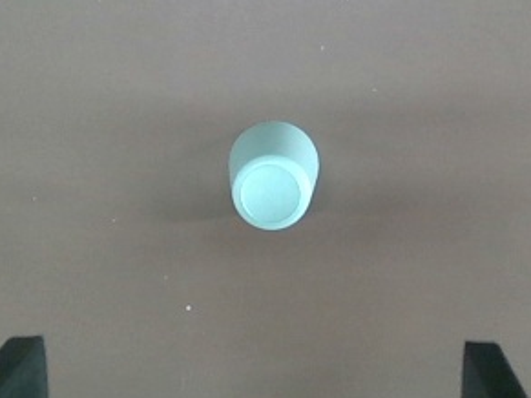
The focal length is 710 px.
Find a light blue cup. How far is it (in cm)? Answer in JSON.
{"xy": [274, 163], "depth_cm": 50.2}
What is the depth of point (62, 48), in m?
0.57
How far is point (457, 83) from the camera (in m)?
0.59
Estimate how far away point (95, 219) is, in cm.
59.5
